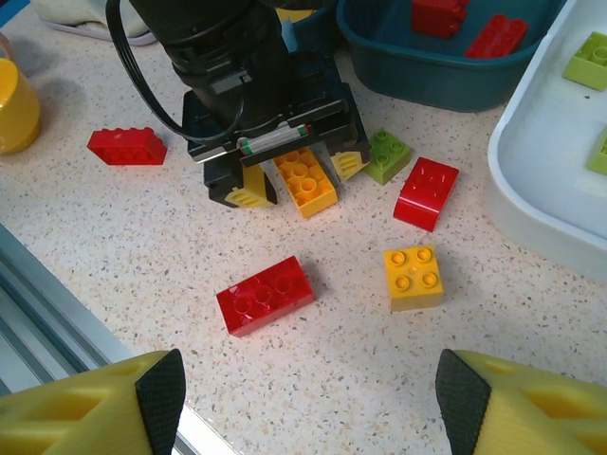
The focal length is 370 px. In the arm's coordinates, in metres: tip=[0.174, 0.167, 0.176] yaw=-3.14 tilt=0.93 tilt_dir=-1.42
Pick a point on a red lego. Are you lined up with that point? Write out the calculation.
Red lego: at (266, 295)
Spot straight below the gripper: (360, 396)
Gap right in the picture ≈ -0.059 m
Gap up in the picture ≈ 0.064 m
Picture right, in the arm's axes = (cos(yaw), sin(yaw)) = (cos(-3.14), sin(-3.14)) = (-1.000, -0.002)
Picture up, in the arm's axes = (-sin(yaw), cos(yaw)) = (0.002, -1.000)
Move = gap right × picture right + gap up × picture up = -0.059 × (-1.000, -0.002) + 0.064 × (0.002, -1.000) = (0.059, -0.064) m
New position = tip + move = (0.174, 0.167) + (0.059, -0.064) = (0.233, 0.103) m
Length of the move = √(0.059² + (-0.064)²) = 0.087 m
Lined up (within 0.02 m)? 0.087 ≥ 0.02, so no
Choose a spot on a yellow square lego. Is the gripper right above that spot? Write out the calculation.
Yellow square lego: at (413, 279)
Spot straight below the gripper: (360, 396)
Gap right in the picture ≈ 0.040 m
Gap up in the picture ≈ 0.064 m
Picture right, in the arm's axes = (cos(yaw), sin(yaw)) = (cos(-3.14), sin(-3.14)) = (-1.000, -0.002)
Picture up, in the arm's axes = (-sin(yaw), cos(yaw)) = (0.002, -1.000)
Move = gap right × picture right + gap up × picture up = 0.040 × (-1.000, -0.002) + 0.064 × (0.002, -1.000) = (-0.040, -0.064) m
New position = tip + move = (0.174, 0.167) + (-0.040, -0.064) = (0.134, 0.103) m
Length of the move = √((-0.040)² + (-0.064)²) = 0.075 m
Lined up (within 0.02 m)? 0.075 ≥ 0.02, so no
